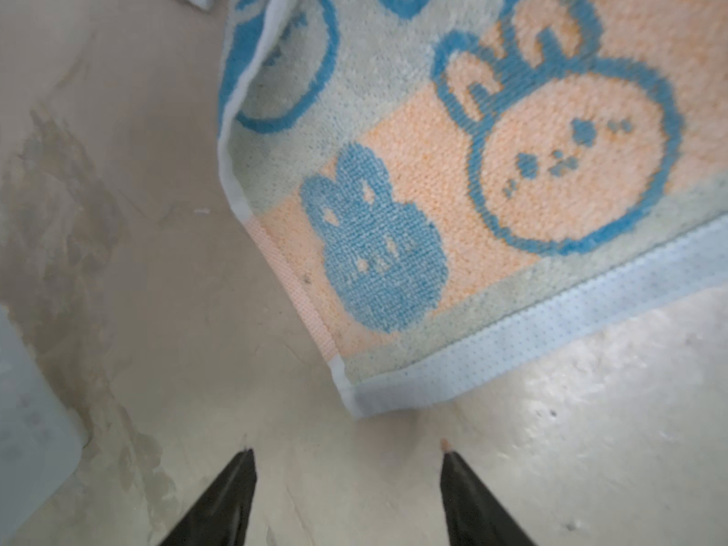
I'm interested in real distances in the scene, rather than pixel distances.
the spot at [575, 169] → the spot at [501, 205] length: 0.021 metres.
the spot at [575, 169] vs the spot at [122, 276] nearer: The spot at [575, 169].
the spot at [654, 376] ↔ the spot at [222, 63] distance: 0.173 metres.
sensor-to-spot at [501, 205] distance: 0.097 metres.
